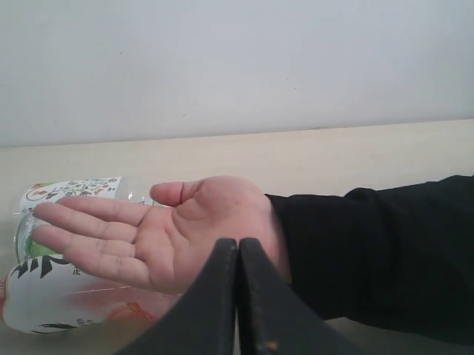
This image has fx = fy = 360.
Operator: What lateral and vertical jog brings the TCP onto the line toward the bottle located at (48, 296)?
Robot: Left: 6 in / down: 5 in
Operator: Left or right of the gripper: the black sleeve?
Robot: Right
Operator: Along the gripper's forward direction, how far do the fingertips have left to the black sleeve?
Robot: Roughly 3 in
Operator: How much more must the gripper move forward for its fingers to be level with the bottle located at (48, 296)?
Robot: Roughly 6 in
